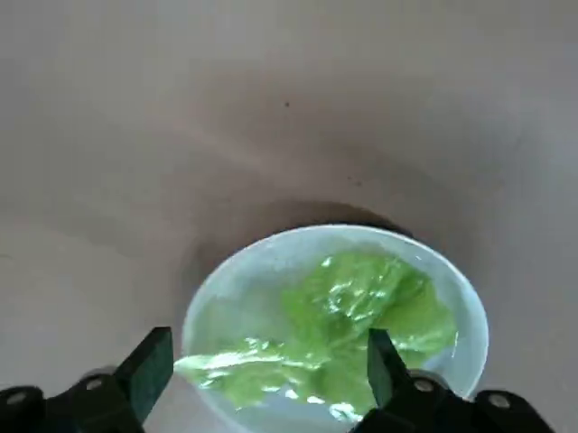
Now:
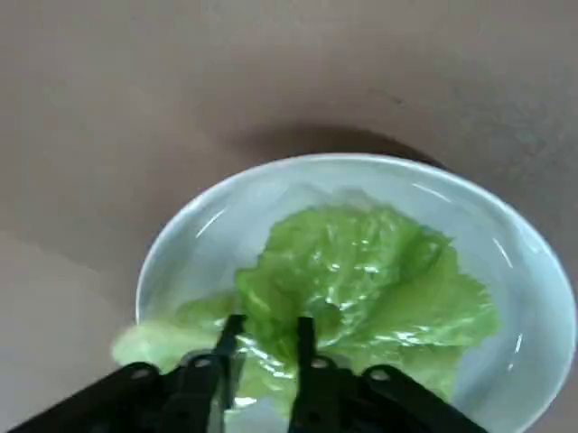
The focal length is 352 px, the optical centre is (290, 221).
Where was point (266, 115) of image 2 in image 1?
[272, 195]
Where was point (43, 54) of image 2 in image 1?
[113, 163]
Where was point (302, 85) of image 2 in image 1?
[295, 176]
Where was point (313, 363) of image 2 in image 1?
on the gripper
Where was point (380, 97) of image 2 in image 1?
[348, 181]
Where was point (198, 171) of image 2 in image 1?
[223, 234]
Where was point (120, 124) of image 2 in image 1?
[167, 206]
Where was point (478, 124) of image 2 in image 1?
[412, 195]
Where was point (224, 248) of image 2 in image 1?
[245, 287]
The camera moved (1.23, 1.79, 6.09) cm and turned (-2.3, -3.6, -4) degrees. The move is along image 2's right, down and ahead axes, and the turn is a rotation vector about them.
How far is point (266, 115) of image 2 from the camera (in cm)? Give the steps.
Same point in image 1: (272, 195)
Lens distortion: small
Corrected for the turn = (272, 195) rotated by (2.3, 3.6, 4) degrees = (296, 180)
Disparity in y = 180 − 115 = 65 px
Pixels from centre = 180 − 221 = -41 px
Depth = (focal length × move down − pixels from centre × move ahead) ÷ disparity = (352 × 1.79 − (-41) × 6.09) ÷ 65 = (630.08 − (-249.69)) ÷ 65 = 879.77 ÷ 65 = 13.5 cm
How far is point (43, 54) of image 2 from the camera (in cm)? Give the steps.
Same point in image 1: (113, 163)
Lens distortion: small
Corrected for the turn = (113, 163) rotated by (2.3, 3.6, 4) degrees = (143, 139)
Disparity in x = 143 − 43 = 100 px
Pixels from centre = 143 − 290 = -147 px
Depth = (focal length × move right − pixels from centre × move ahead) ÷ disparity = (352 × 1.23 − (-147) × 6.09) ÷ 100 = (432.96 − (-895.23)) ÷ 100 = 1328.19 ÷ 100 = 13.3 cm
